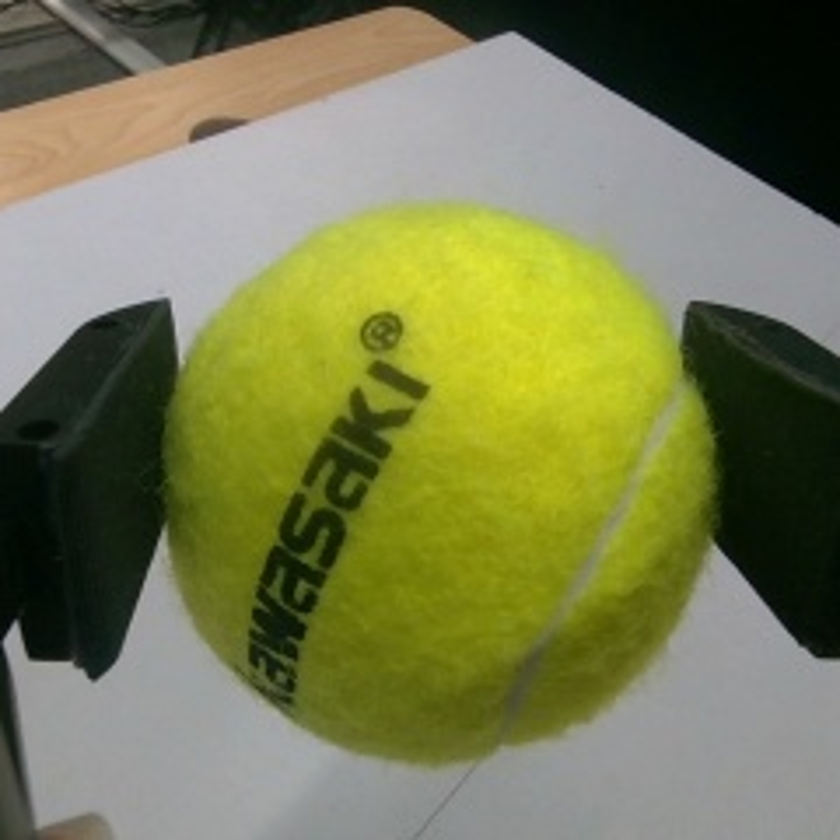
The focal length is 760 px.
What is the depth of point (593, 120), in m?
0.501
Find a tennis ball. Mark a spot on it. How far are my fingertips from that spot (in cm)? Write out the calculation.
Where the fingertips would meet: at (411, 387), depth ≈ 10.8 cm
Tennis ball: at (442, 435), depth ≈ 6.1 cm
Forward = object depth − fingertip depth = 6.1 − 10.8 = -4.7 cm
Right of the fingertips ≈ 0.1 cm
Down from the fingertips ≈ 0.6 cm
Straight-line distance = √(forward² + right² + down²) = √((-4.7)² + 0.1² + 0.6²) = 4.7 cm
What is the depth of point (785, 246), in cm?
44.7
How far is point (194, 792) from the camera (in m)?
0.206
